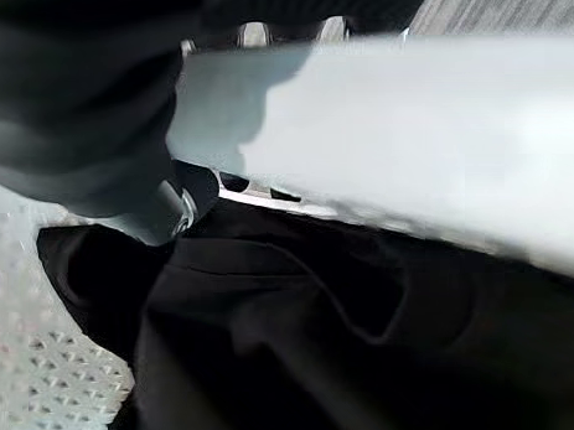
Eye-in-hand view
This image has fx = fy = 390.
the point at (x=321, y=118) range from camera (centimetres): 8.1
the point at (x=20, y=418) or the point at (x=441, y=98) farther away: point at (x=20, y=418)
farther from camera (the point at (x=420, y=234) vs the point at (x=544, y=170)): point at (x=420, y=234)
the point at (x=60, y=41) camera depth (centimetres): 5.3
